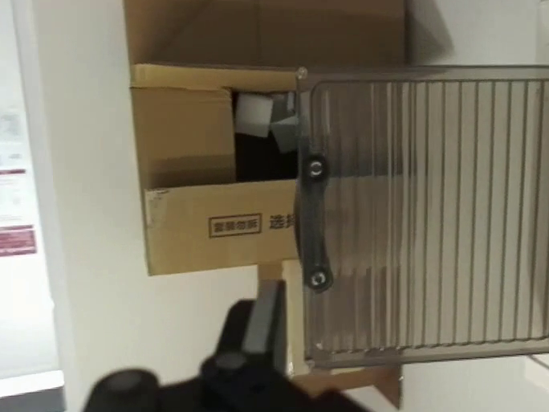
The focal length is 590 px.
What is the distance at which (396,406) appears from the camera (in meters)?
1.45

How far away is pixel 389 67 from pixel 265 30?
79.3 centimetres

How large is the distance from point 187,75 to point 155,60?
11.4 cm

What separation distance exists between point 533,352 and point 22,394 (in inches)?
135.33

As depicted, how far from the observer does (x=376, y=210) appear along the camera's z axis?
0.40 metres

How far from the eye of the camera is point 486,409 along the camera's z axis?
1060 mm

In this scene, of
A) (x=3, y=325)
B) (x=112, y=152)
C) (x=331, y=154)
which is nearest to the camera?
(x=331, y=154)

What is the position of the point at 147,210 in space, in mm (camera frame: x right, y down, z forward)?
(-217, 8, 1044)

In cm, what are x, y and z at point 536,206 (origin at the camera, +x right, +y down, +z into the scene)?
(18.7, 0.0, 40.4)

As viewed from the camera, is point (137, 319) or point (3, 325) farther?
point (3, 325)

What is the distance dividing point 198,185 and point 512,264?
0.75 m

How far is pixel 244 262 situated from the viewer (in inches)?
44.37

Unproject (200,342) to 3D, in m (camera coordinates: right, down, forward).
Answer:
(-0.178, 0.332, 1.441)

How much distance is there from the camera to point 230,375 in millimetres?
111

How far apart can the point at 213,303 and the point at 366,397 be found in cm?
49.2

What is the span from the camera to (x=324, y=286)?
0.40 meters

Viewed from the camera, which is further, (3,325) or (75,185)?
(3,325)

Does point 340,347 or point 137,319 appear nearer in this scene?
point 340,347

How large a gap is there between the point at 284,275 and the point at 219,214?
20.3cm

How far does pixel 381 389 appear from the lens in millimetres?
1472

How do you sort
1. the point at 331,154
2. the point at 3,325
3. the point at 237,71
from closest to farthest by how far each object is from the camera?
the point at 331,154 < the point at 237,71 < the point at 3,325

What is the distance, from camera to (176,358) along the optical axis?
1.45m

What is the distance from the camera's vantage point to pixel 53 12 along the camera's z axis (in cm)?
119.3
